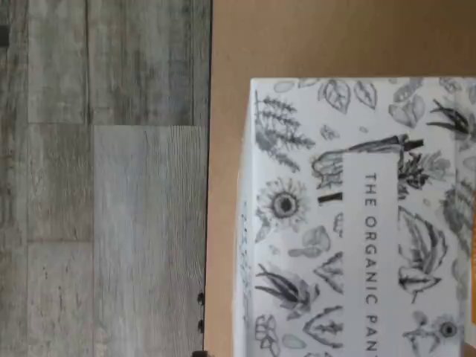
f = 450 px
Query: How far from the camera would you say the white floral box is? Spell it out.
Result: Twelve centimetres
